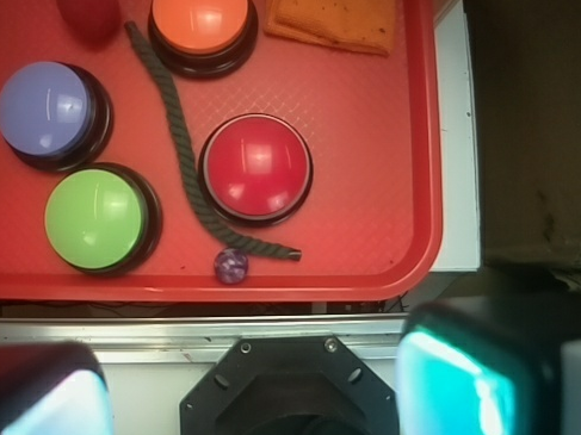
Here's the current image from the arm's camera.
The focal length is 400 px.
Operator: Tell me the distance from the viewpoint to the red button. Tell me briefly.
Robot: Somewhere near 28 cm.
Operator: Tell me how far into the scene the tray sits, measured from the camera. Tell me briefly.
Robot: Maybe 31 cm.
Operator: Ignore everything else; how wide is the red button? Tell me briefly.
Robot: Best guess: 8 cm.
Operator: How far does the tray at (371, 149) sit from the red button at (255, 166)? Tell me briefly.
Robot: I'd say 10 cm.
